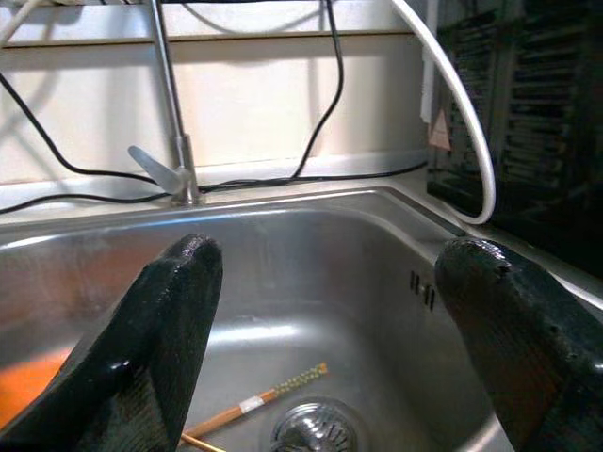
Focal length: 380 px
**Question:** Point [309, 37] or point [56, 40]: which one is nearer the camera? Tell me briefly.
**Answer:** In the comparison between point [309, 37] and point [56, 40], the closer to the camera is point [56, 40].

**Question:** Depth estimate for the drain located at [316, 428], please. A rough figure will do. Tell me briefly.
**Answer:** The estimated depth of the drain located at [316, 428] from the camera is 0.39 m.

**Question:** Can you tell how far point [561, 79] is from the camera? A rough figure will do. Tell me briefly.
**Answer:** From the lens, point [561, 79] is about 0.28 m away.

**Question:** How far is it from point [536, 233] over to the drain located at [316, 428]? A rough figure will do. Tell me briefly.
**Answer:** The 3D distance between point [536, 233] and the drain located at [316, 428] comes to 0.29 m.

**Question:** Roughly how far is point [561, 79] from point [575, 253] in the actual scene? A rough figure will do. Tell me briefly.
**Answer:** In the real scene, point [561, 79] and point [575, 253] are separated by 0.13 m, point to point.

**Question:** Please report the distance between the lens and point [536, 233]. A rough figure will do. Tell me briefly.
**Answer:** Seen from the camera, point [536, 233] lies at a depth of 0.31 m.

**Question:** is point [285, 227] closer than 0.3 m to the camera
**Answer:** Nope

